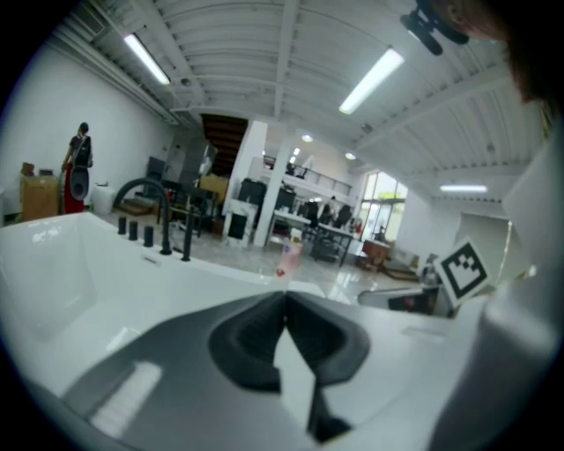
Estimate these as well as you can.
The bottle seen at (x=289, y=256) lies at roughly 492 mm from the camera.
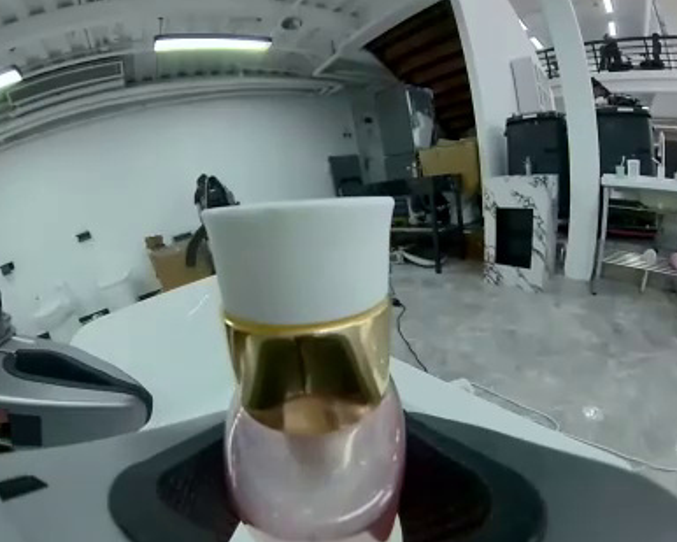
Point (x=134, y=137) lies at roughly 2645 mm from the camera.
